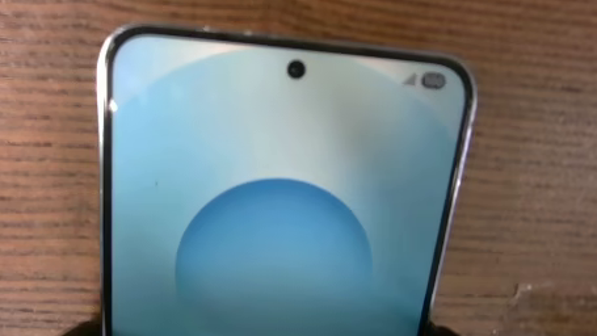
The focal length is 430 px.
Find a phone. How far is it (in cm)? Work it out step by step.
Position in the image: (284, 142)
Edge pixels: (102, 228), (448, 228)
Size in the image = 448 - 102 = 346 px
True size ≈ 7.3 cm
Depth = focal length × true size / size in the image = 430 × 7.3 / 346 = 9.1 cm
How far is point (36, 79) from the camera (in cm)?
8.4
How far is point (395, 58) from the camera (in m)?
0.08
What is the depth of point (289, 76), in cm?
8.1
